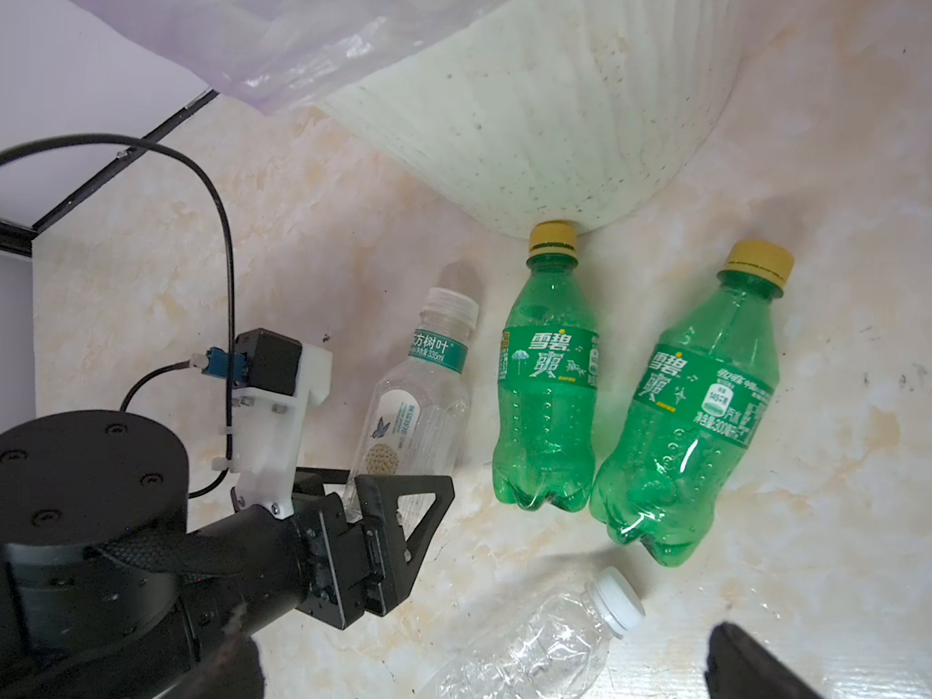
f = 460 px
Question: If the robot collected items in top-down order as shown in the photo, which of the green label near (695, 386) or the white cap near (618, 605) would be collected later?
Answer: the white cap

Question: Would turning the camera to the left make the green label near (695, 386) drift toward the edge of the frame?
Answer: yes

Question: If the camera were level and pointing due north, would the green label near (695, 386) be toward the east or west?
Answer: east

